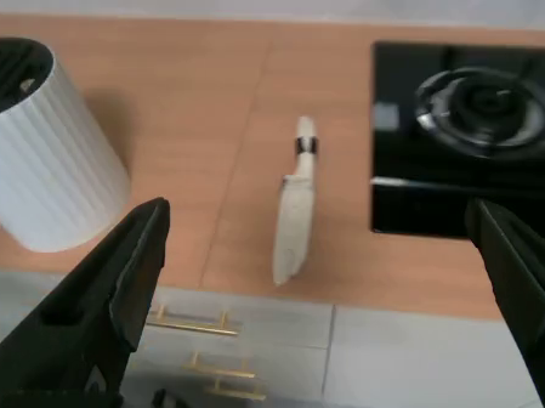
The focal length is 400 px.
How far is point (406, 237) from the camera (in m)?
0.46
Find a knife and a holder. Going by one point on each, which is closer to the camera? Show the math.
Knife: pixel (295, 200), depth ≈ 47.9 cm
Holder: pixel (20, 146), depth ≈ 36.7 cm
Compare the depths: 36.7 < 47.9
Closer: holder
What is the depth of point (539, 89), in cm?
58.9
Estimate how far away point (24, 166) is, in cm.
38.3
